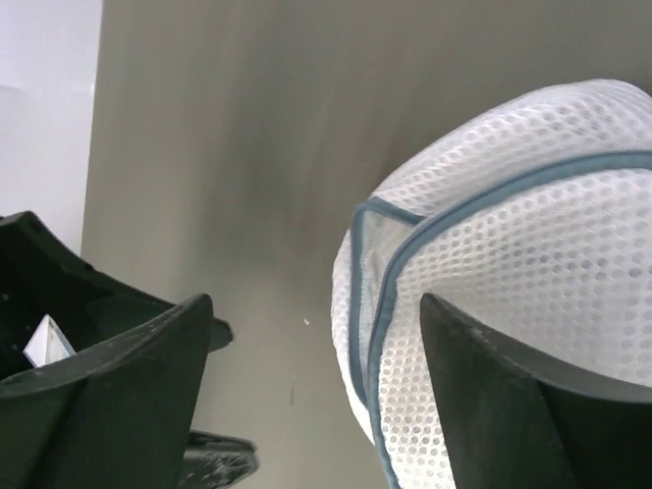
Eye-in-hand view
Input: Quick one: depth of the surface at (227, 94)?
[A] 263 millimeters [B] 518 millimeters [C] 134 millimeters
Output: [A] 263 millimeters
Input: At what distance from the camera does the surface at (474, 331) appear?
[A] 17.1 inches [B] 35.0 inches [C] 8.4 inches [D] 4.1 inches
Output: [D] 4.1 inches
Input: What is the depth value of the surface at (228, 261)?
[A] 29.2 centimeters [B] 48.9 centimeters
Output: [A] 29.2 centimeters
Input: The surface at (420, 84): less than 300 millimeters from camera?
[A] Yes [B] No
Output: [A] Yes
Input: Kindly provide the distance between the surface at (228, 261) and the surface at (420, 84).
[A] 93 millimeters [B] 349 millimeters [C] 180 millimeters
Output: [C] 180 millimeters
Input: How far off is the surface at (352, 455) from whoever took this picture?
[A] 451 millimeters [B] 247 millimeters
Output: [B] 247 millimeters
